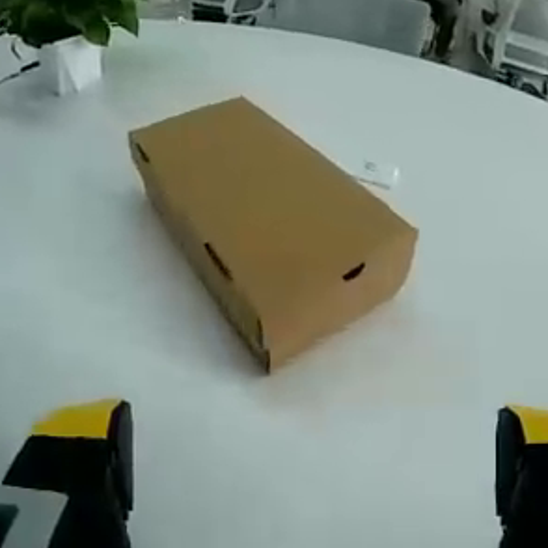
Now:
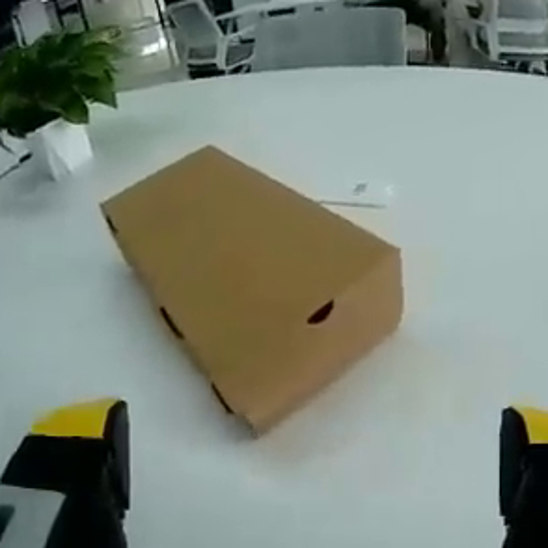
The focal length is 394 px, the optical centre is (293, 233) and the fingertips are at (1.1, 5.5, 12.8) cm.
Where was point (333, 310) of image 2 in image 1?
[362, 271]
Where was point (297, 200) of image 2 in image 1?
[329, 167]
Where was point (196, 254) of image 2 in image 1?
[231, 196]
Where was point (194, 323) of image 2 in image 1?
[237, 263]
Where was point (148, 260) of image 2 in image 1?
[180, 196]
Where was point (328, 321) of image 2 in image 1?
[356, 280]
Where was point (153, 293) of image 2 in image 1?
[180, 228]
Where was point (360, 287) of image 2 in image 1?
[376, 257]
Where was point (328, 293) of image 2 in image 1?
[359, 256]
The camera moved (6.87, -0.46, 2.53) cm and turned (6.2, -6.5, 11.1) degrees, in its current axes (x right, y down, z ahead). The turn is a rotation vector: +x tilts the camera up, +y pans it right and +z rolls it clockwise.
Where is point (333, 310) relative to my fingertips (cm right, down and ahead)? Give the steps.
Same point in image 1: (362, 271)
Lens distortion: small
With the camera's turn undone = (362, 271) rotated by (-6.2, 6.5, -11.1) degrees = (421, 297)
Disparity in x = 421 − 333 = 88 px
Pixels from centre = 421 − 293 = 128 px
Depth = (focal length × move right − pixels from centre × move ahead) / disparity = (394 × 6.87 − 128 × 2.53) / 88 = (2706.78 − 323.84) / 88 = 2382.94 / 88 = 27.1 cm
Right of the camera = (x − centre x) × depth / focal length = (333 − 293) × 27.1 / 394 = 2.8 cm
Down from the camera = (y − centre y) × depth / focal length = (310 − 233) × 27.1 / 394 = 5.3 cm
Offset = (right, down, depth) − fingertips = (2.8, 5.3, 27.1) − (1.1, 5.5, 12.8) = (1.7, -0.2, 14.3) cm
Between the fingers? no
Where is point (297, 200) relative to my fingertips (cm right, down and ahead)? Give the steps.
Same point in image 1: (329, 167)
Lens distortion: small
With the camera's turn undone = (329, 167) rotated by (-6.2, 6.5, -11.1) degrees = (364, 199)
Disparity in x = 364 − 297 = 67 px
Pixels from centre = 364 − 293 = 71 px
Depth = (focal length × move right − pixels from centre × move ahead) / disparity = (394 × 6.87 − 71 × 2.53) / 67 = (2706.78 − 179.63) / 67 = 2527.15 / 67 = 37.7 cm
Right of the camera = (x − centre x) × depth / focal length = (297 − 293) × 37.7 / 394 = 0.4 cm
Down from the camera = (y − centre y) × depth / focal length = (200 − 233) × 37.7 / 394 = -3.2 cm
Offset = (right, down, depth) − fingertips = (0.4, -3.2, 37.7) − (1.1, 5.5, 12.8) = (-0.7, -8.7, 24.9) cm
Between the fingers? no
